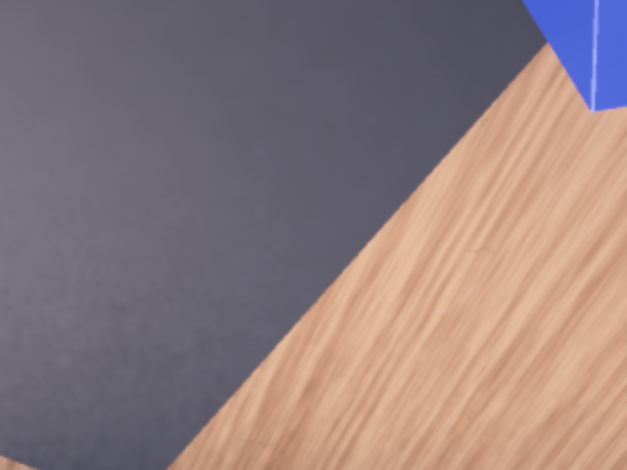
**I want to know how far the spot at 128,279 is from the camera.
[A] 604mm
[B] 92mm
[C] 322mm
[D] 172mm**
C

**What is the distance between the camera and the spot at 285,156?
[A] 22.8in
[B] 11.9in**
B

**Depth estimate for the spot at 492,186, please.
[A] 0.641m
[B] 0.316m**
B

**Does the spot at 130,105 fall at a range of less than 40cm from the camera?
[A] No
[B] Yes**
B

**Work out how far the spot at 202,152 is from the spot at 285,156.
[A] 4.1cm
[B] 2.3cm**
B

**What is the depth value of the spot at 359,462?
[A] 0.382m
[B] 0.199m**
A

